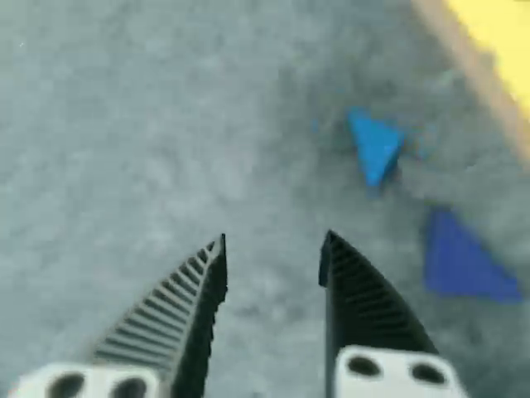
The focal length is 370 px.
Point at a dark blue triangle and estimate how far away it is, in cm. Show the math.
Location: (460, 261)
Endpoints: (439, 292), (483, 250)
Size in the image = sqrt((483 - 439)**2 + (292 - 250)**2) = 61 px
Real size ~ 3.1 cm
Distance from the camera = focal length * real size / size in the image = 370 * 3.1 / 61 = 18.8 cm
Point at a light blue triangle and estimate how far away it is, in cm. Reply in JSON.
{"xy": [375, 144], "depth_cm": 20.7}
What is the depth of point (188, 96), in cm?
24.0
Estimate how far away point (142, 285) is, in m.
0.24
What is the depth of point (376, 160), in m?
0.21
